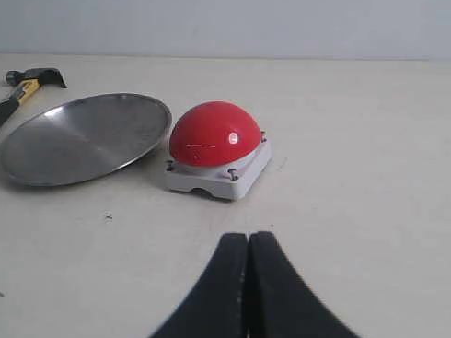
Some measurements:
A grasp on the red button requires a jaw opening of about 8.7 centimeters.
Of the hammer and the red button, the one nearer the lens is the red button.
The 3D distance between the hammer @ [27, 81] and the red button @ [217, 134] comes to 46.3 centimeters.
